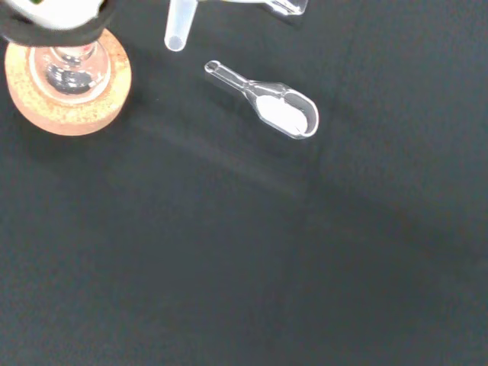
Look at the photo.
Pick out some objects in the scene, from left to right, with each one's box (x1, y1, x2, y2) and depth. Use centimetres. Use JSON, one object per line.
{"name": "round cork ring", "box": [5, 30, 132, 136], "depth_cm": 30.4}
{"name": "round-bottom glass flask", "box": [29, 41, 111, 104], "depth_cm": 30.3}
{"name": "clear glass scoop", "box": [204, 60, 319, 140], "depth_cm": 39.4}
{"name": "white powder", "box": [256, 95, 308, 135], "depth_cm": 39.4}

